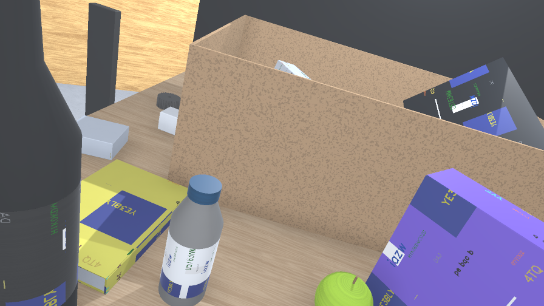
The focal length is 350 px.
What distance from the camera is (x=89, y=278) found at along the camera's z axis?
35.5 cm

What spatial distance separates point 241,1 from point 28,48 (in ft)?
2.765

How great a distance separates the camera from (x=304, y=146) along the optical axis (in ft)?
1.546

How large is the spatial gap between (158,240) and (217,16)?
74.5 centimetres

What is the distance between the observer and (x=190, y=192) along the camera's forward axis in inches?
12.40

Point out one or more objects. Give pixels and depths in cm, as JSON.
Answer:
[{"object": "cube", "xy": [168, 120], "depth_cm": 66.8}, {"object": "bottle", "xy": [192, 243], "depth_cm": 32.4}, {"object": "box", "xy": [102, 136], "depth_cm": 54.9}, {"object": "book", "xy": [121, 220], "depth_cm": 41.6}]

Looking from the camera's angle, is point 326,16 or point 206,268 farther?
point 326,16

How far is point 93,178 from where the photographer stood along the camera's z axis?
18.46 inches

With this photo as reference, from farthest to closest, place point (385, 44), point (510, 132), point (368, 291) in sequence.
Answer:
1. point (385, 44)
2. point (510, 132)
3. point (368, 291)

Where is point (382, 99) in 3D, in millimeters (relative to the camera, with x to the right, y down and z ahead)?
(260, -127, 832)

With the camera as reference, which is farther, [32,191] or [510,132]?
[510,132]

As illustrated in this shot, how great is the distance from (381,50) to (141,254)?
2.609 feet

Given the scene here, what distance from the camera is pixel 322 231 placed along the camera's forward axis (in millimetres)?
530

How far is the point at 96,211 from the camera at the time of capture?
0.418m

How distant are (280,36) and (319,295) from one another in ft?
1.921

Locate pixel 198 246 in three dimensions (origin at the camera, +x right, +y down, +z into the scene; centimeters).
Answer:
(-6.8, 8.6, 32.6)

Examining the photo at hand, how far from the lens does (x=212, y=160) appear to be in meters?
0.495

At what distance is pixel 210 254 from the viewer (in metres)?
0.342
